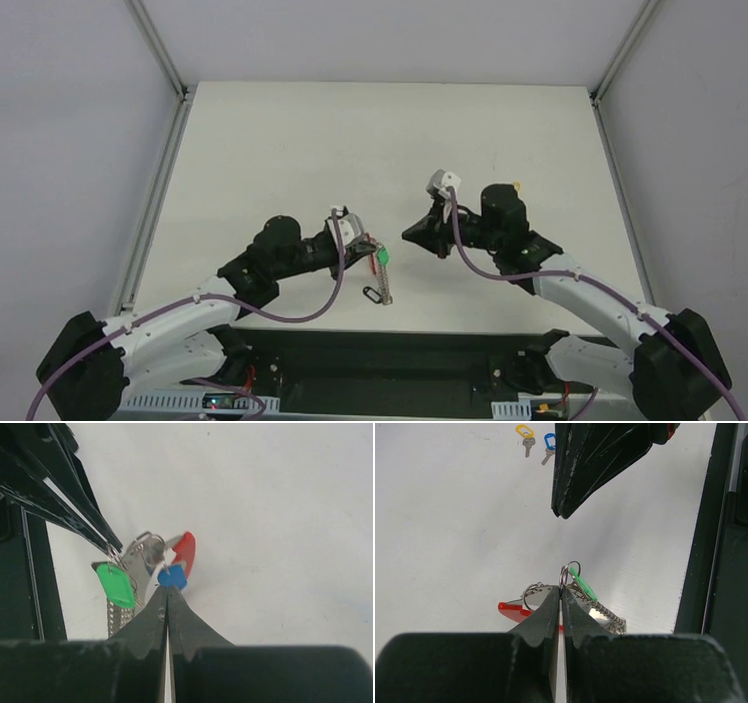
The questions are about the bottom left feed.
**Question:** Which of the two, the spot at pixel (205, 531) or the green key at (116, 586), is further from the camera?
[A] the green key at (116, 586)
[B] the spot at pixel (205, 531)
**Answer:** B

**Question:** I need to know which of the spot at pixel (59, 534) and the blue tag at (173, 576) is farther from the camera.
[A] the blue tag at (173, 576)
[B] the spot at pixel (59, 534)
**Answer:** B

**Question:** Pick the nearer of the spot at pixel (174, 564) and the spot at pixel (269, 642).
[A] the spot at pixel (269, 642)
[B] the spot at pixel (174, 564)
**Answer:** B

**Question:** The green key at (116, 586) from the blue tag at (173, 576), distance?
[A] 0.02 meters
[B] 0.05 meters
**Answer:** B

